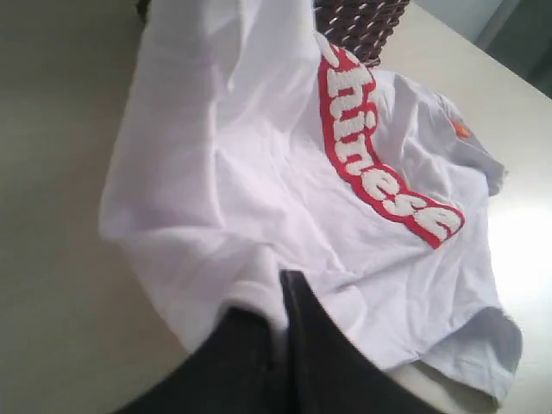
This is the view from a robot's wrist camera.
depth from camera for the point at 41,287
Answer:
11.0 inches
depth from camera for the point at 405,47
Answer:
29.7 inches
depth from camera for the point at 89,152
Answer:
14.5 inches
